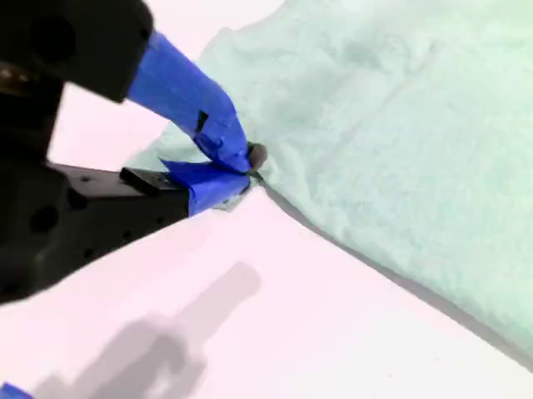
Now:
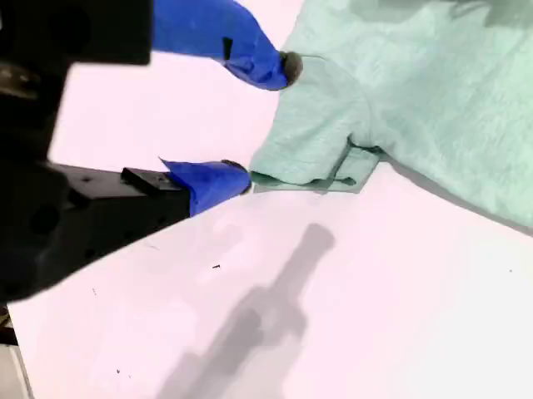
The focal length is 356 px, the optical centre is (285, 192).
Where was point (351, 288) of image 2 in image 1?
[226, 263]
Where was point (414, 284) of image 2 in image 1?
[276, 261]
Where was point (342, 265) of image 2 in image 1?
[223, 245]
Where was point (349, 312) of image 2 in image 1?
[218, 283]
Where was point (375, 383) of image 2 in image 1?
[223, 340]
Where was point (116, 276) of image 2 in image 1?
out of view
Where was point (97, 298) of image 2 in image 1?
out of view
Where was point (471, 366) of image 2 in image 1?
[303, 322]
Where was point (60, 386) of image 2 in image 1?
out of view
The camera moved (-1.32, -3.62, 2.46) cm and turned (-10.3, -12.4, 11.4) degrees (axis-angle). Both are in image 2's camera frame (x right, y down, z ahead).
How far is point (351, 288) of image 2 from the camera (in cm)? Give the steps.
In image 1: (226, 263)
Lens distortion: too large to triangulate
Estimated depth ~ 14.7 cm
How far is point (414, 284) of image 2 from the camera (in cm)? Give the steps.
In image 1: (276, 261)
Lens distortion: too large to triangulate
Estimated depth ~ 13.5 cm
